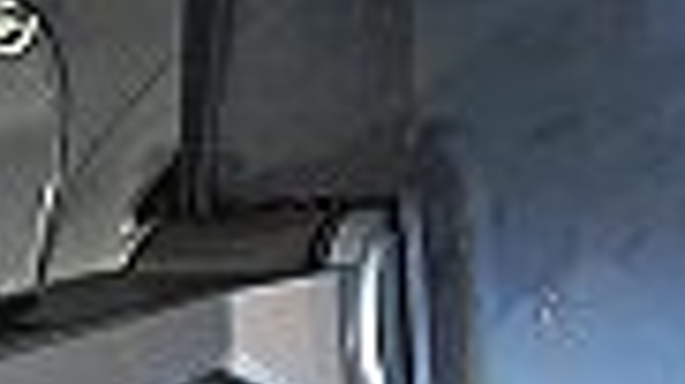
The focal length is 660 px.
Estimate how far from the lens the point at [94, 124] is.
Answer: 55.1 cm
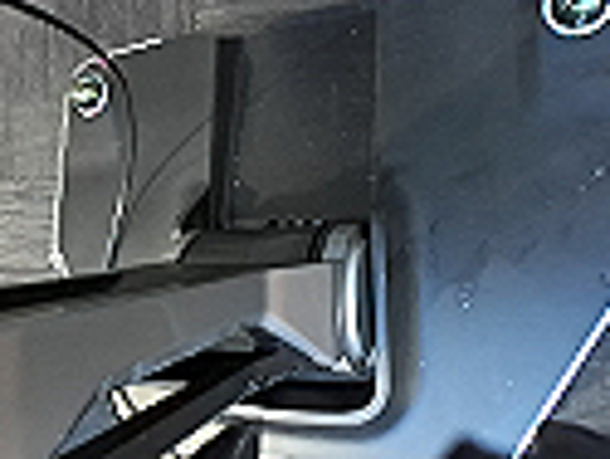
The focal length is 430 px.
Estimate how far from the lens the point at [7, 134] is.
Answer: 99.2 cm
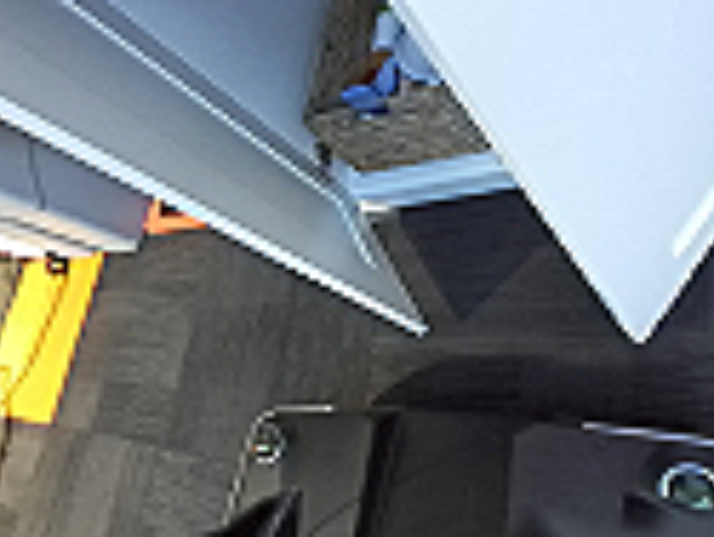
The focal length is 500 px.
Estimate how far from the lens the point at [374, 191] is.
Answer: 108.3 cm
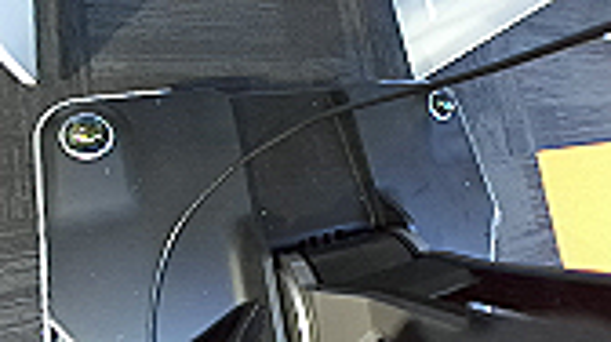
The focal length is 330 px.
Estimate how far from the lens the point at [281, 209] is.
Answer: 46.7 cm
